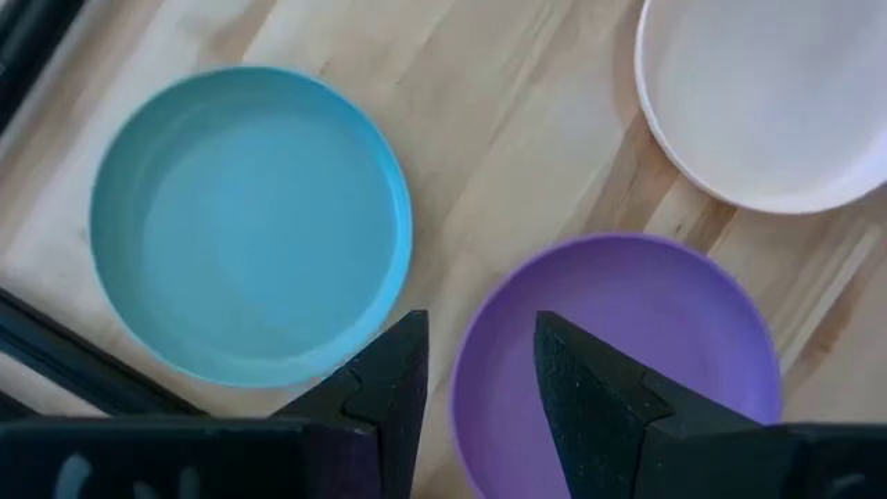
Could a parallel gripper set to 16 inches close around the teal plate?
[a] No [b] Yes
[b] Yes
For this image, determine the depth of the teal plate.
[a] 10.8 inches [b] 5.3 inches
[a] 10.8 inches
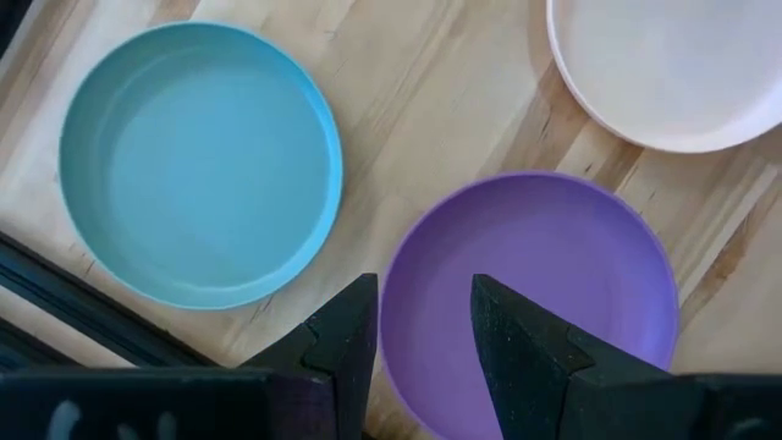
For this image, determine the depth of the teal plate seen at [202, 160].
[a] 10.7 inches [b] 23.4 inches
[a] 10.7 inches
